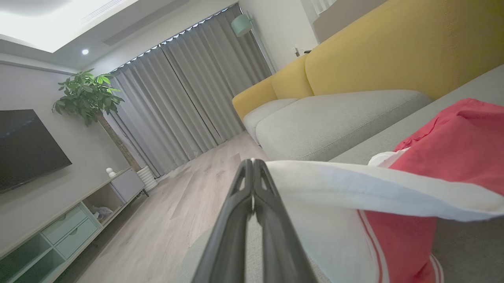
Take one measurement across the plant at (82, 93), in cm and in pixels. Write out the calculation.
True size ≈ 67.7 cm
Opposite edges: (74, 75), (96, 121)
Size in the image = √((96 - 74)² + (121 - 75)²) = 51 px
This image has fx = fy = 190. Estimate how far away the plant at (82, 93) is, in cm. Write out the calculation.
Depth = focal length × true size / size in the image = 190 × 67.7 / 51 = 252.2 cm
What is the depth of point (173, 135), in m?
3.648
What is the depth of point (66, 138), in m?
2.266
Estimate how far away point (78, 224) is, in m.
1.609
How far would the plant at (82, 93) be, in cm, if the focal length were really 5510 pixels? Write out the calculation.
Depth = focal length × true size / size in the image = 5510 × 67.7 / 51 = 7314.3 cm
